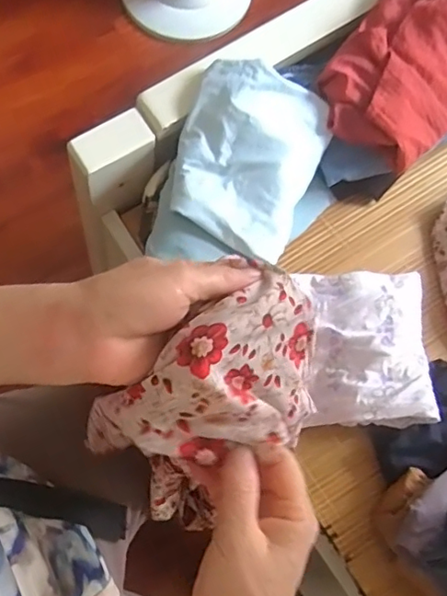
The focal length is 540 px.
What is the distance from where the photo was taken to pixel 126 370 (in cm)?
30.9

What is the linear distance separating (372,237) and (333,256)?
0.058m

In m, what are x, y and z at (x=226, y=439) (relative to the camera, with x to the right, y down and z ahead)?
(0.001, 0.088, 0.333)

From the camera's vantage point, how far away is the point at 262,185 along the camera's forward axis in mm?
659

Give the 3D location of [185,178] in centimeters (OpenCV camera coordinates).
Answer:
(-4.9, -13.7, 66.1)

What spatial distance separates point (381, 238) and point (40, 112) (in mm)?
810

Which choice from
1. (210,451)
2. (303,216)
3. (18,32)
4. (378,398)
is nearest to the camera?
(210,451)

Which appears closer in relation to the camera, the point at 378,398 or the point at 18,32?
the point at 378,398

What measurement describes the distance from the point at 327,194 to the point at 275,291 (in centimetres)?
42.6

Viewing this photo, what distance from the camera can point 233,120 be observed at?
66.2 centimetres

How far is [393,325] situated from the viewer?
678mm

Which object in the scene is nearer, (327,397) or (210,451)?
(210,451)

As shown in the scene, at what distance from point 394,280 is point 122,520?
0.436 meters

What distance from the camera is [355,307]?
0.686 meters

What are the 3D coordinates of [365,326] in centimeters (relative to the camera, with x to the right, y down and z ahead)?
(16.4, 3.8, 67.7)

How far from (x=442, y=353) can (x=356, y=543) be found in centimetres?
25.7

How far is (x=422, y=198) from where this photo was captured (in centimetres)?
76.9

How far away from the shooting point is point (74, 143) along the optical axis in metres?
0.650

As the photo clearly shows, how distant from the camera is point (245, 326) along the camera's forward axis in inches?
12.24

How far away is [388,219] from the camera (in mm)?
754

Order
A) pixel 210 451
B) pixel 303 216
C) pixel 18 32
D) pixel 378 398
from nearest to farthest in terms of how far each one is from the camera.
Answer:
pixel 210 451 < pixel 378 398 < pixel 303 216 < pixel 18 32

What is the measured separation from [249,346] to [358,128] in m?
0.436
